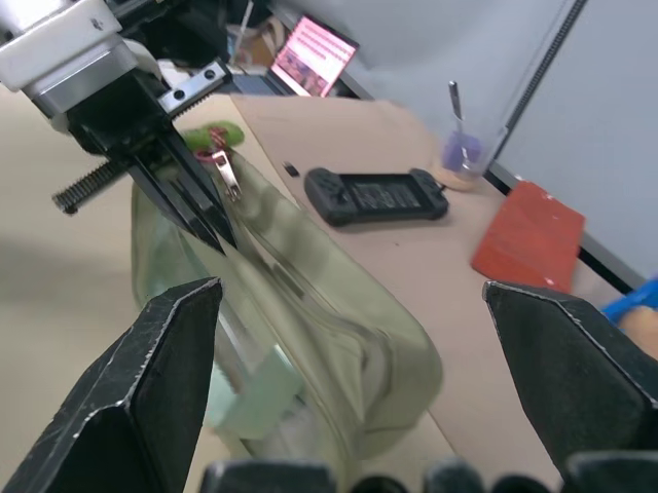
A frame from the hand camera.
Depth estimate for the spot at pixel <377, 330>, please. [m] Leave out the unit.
0.195
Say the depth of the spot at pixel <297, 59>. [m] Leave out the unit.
1.162
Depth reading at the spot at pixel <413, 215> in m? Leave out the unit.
0.557
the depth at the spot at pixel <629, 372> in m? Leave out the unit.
0.059
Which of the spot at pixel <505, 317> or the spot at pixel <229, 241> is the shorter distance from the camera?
spot at pixel <505, 317>
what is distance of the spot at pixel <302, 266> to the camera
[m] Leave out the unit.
0.230
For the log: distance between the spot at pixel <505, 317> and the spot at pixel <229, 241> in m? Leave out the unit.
0.153
